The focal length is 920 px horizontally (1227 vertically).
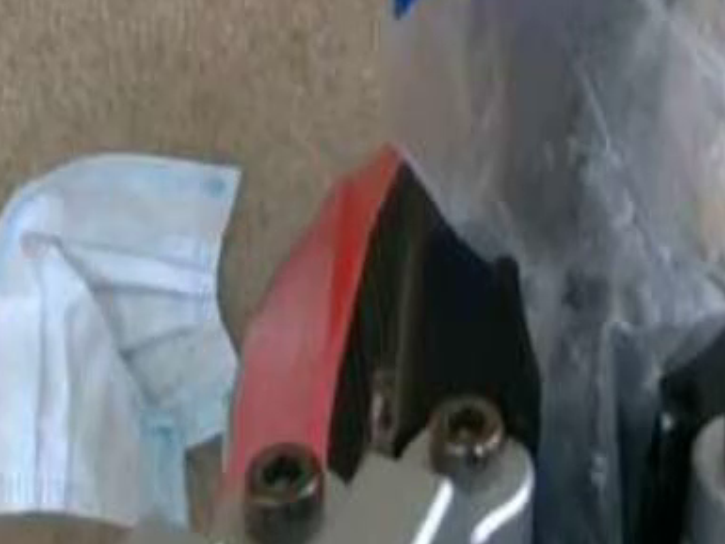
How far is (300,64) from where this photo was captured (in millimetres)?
414

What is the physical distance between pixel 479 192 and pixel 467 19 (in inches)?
0.65

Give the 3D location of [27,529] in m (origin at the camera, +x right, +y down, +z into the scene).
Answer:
(-0.129, 0.075, 0.380)

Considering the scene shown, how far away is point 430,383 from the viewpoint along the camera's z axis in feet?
0.336

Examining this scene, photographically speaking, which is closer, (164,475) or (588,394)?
(588,394)

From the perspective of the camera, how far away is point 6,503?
0.341m

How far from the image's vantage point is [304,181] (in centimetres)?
41.1

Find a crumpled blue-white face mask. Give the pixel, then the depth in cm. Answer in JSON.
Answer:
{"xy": [87, 339], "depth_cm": 36.7}

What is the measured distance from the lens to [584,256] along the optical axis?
102 millimetres

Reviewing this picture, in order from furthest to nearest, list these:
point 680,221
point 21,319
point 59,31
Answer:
point 59,31
point 21,319
point 680,221

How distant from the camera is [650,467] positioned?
10.0 centimetres

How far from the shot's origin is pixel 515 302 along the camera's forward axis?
0.355ft

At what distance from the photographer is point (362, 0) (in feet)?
1.385

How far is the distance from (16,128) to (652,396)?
13.37 inches

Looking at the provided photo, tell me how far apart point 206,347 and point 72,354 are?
55 mm

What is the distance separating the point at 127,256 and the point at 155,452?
0.200 ft

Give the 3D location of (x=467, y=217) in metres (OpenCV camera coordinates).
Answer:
(0.013, -0.005, 0.114)

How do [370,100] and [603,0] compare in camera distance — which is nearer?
[603,0]
